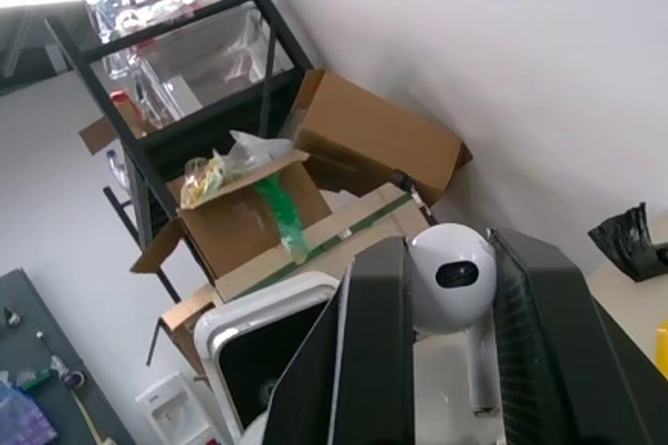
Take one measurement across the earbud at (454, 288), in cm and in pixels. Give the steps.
True size ≈ 1.8 cm
Endpoints: (450, 223), (457, 330)
Size in the image = sqrt((457 - 450)^2 + (330 - 223)^2) = 107 px
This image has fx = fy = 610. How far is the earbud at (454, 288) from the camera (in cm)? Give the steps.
Distance from the camera = focal length * true size / size in the image = 610 * 1.8 / 107 = 10.3 cm
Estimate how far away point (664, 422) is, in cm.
6.3
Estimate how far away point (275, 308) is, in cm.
18.2
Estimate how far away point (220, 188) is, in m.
1.039
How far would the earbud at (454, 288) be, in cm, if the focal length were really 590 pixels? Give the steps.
Distance from the camera = focal length * true size / size in the image = 590 * 1.8 / 107 = 9.9 cm
